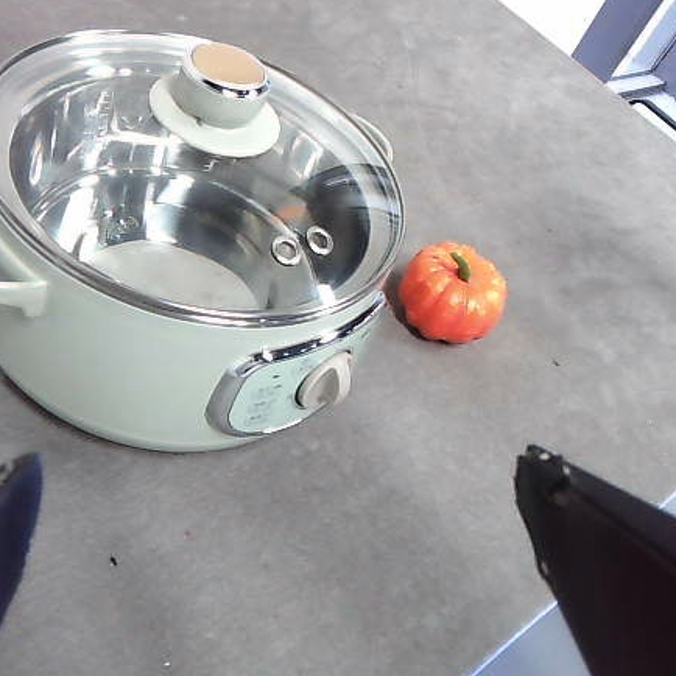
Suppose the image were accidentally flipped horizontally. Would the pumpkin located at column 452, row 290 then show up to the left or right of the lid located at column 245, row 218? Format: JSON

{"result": "left"}

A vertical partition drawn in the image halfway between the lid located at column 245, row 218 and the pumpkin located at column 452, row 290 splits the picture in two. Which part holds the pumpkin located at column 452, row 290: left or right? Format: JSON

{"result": "right"}

